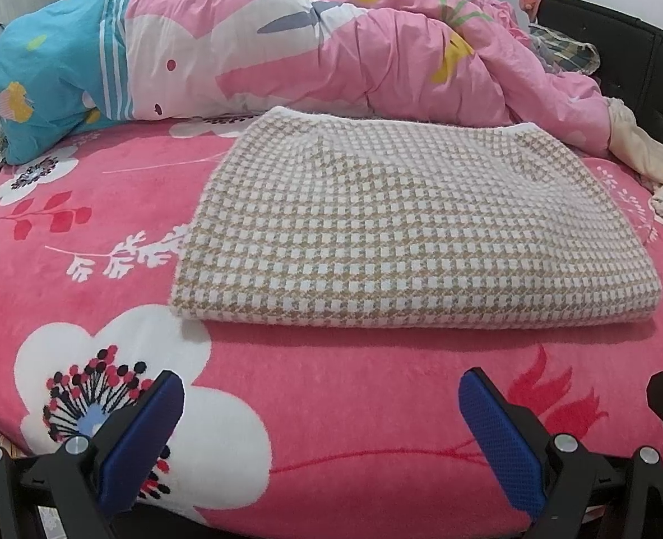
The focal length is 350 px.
> For this image, determine the depth of the checked garment at pixel [408, 230].
The distance between the lens and the checked garment at pixel [408, 230] is 262 mm.
> Pixel [568, 124] and the bed at pixel [319, 404]: which one is nearer to the camera?
Of pixel [568, 124] and the bed at pixel [319, 404], nearest the camera position is the bed at pixel [319, 404].
> The checked garment at pixel [408, 230] to the bed at pixel [319, 404], how far?
Between the checked garment at pixel [408, 230] and the bed at pixel [319, 404], the distance is 145 mm.
> Find out if pixel [345, 483] is farther than 89 mm from the camera
True or false?
true
